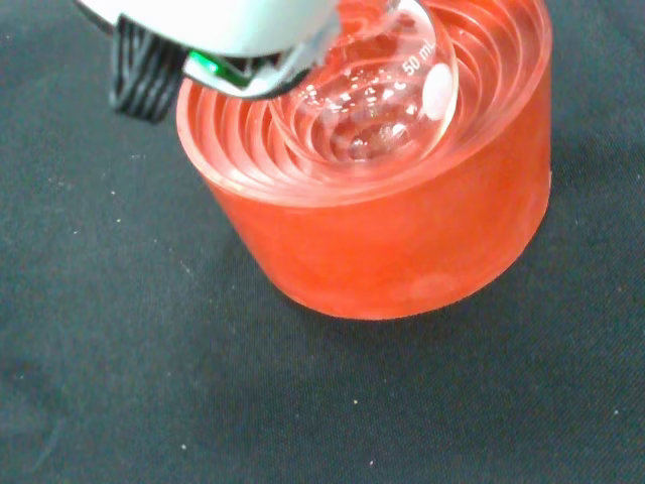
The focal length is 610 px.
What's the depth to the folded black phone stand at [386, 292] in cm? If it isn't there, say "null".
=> null
Which one's further back, the point at [35, 375] or the red ribbed stand at [403, 242]? If it isn't there, say "null".
=> The point at [35, 375].
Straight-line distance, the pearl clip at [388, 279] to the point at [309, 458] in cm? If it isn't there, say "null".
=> null
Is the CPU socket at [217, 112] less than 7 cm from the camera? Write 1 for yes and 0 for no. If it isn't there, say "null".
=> null
Which sits in front relative to the camera, the point at [447, 327] or the point at [129, 182]?
=> The point at [447, 327].
What's the camera's distance to the round-bottom flask in cm? If it isn't there, say "null".
=> About 15 cm.
